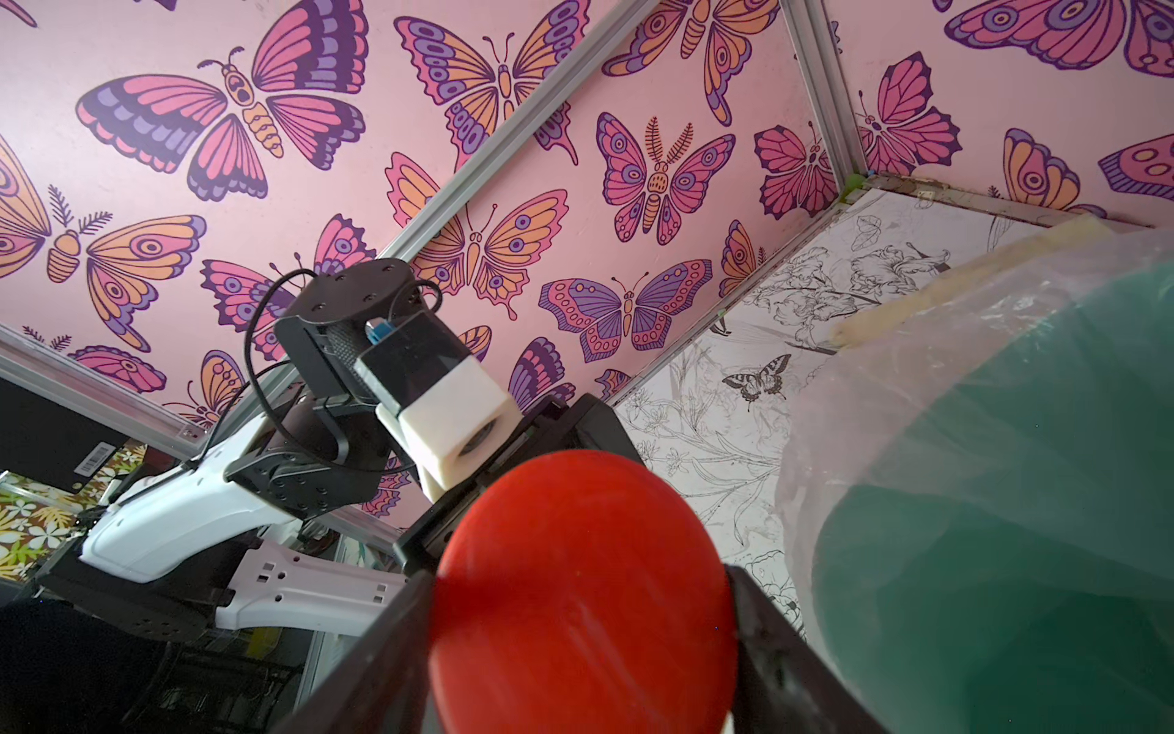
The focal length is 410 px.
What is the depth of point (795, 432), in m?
0.19
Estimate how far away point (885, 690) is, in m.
0.14
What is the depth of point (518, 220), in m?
0.59
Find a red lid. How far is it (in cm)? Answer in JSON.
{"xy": [584, 605], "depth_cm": 8.0}
